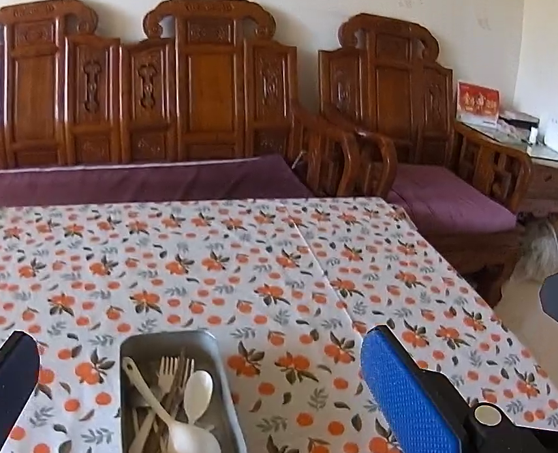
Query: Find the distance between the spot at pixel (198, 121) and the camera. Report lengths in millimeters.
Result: ~1514mm
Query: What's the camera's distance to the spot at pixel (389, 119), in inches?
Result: ~67in
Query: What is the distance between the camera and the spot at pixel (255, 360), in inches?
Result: ~21in
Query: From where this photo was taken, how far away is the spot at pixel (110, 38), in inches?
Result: ~54in
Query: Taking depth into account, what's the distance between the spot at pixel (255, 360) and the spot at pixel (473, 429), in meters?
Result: ~0.49m
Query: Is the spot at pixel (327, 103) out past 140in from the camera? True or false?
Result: false
